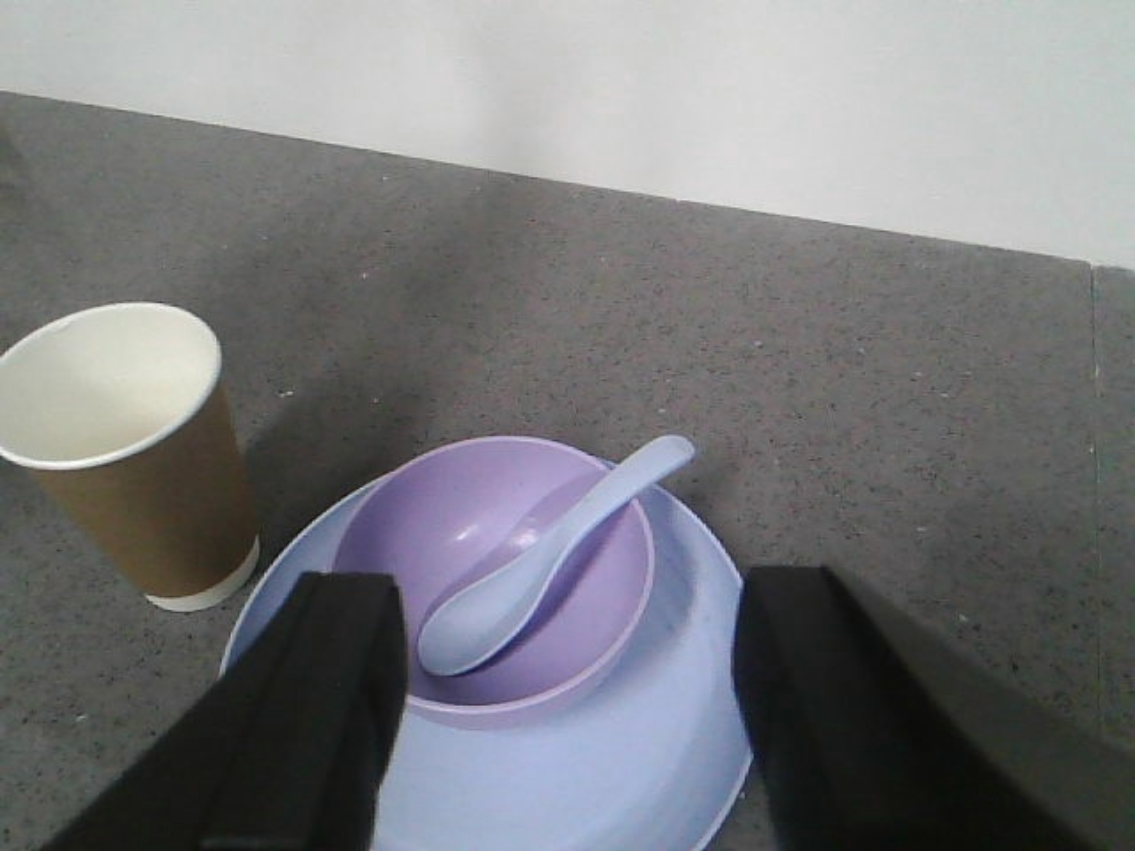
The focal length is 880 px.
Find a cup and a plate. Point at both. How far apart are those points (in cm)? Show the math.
Cup: at (125, 451), depth ~ 33.6 cm
Plate: at (586, 763), depth ~ 35.2 cm
Offset across the image ~ 21.6 cm
Depth offset = 35.2 - 33.6 = 1.6 cm
Straight-line distance = sqrt(offset across the image**2 + depth offset**2) = sqrt(21.6**2 + 1.6**2) = 21.7 cm
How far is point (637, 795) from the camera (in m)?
0.34
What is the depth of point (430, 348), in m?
0.55
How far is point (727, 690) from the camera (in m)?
0.36
